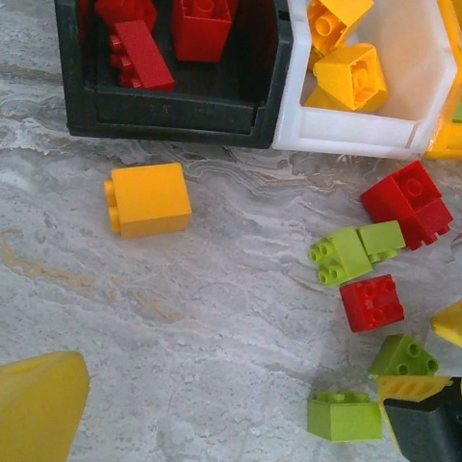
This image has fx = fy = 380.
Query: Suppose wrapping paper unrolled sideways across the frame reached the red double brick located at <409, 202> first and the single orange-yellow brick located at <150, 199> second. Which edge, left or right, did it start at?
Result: Right
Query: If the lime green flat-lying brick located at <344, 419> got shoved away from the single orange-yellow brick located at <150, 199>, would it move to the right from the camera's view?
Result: Yes
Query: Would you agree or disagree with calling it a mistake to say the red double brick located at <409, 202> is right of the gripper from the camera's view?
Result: Disagree
